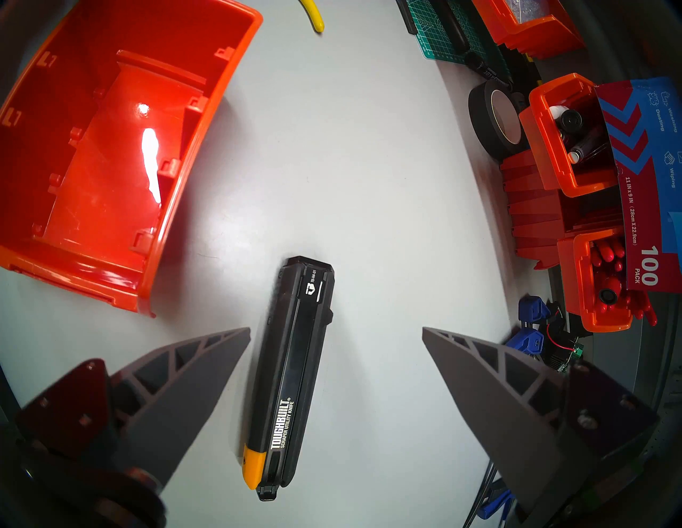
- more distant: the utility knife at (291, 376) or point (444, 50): point (444, 50)
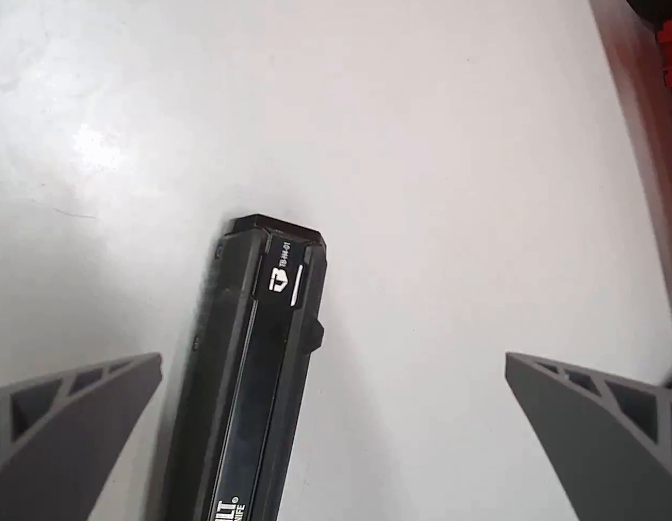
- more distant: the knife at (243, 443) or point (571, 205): point (571, 205)
